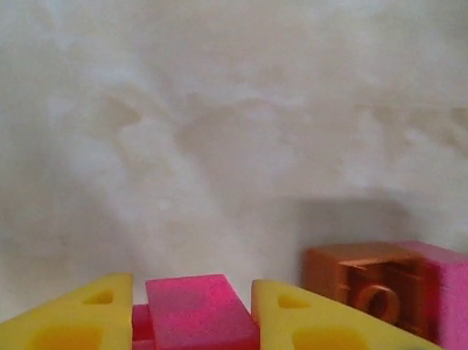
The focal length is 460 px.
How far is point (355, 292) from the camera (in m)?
0.14
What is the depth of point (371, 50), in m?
0.17
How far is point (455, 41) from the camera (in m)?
0.18
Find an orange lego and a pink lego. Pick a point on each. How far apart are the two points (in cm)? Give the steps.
Orange lego: at (377, 278), depth ~ 14.2 cm
Pink lego: at (462, 282), depth ~ 13.7 cm
Difference across the image ~ 2.4 cm
Depth difference = 14.2 - 13.7 = 0.5 cm
Straight-line distance = sqrt(difference across the image**2 + depth difference**2) = sqrt(2.4**2 + 0.5**2) = 2.5 cm
